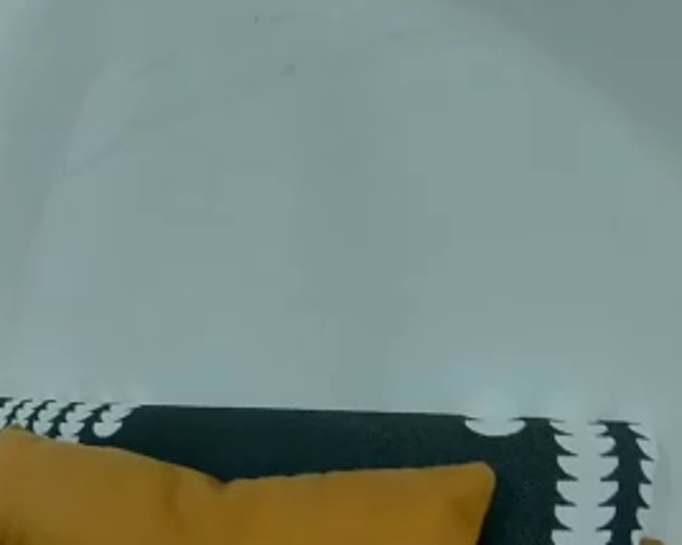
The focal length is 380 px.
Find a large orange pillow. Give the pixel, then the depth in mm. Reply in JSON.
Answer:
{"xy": [197, 533], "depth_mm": 218}

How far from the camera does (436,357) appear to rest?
0.315 meters

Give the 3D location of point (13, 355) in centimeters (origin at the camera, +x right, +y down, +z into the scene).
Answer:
(-52.1, 9.2, 49.7)

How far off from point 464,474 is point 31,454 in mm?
420

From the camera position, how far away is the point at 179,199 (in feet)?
1.234

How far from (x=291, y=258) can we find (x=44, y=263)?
0.358 m

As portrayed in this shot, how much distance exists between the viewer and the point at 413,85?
1.014 feet

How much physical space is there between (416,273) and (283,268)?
11.5cm

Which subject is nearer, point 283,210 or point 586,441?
point 586,441

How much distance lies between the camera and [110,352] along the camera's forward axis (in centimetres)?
42.4

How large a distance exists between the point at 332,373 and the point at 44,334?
42.7cm

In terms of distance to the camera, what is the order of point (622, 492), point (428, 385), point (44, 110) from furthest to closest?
point (44, 110) → point (428, 385) → point (622, 492)

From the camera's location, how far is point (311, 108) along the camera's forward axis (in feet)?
1.091

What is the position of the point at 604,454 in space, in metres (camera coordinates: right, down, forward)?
(0.194, 0.116, 0.226)

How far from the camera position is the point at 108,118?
0.396m

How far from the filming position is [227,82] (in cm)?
35.3

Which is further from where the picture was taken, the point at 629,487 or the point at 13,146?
the point at 13,146

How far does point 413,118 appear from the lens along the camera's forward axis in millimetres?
311
